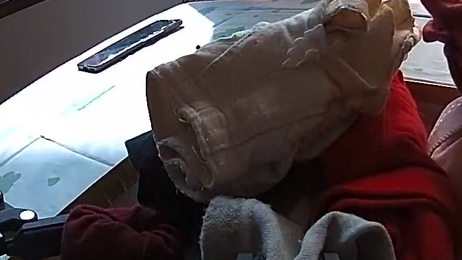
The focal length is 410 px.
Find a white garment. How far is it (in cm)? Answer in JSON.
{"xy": [262, 100], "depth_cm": 15.5}
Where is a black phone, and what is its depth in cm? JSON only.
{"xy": [154, 31], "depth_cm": 56.1}
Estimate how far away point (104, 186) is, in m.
0.224
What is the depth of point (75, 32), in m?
1.202
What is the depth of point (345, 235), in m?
0.114
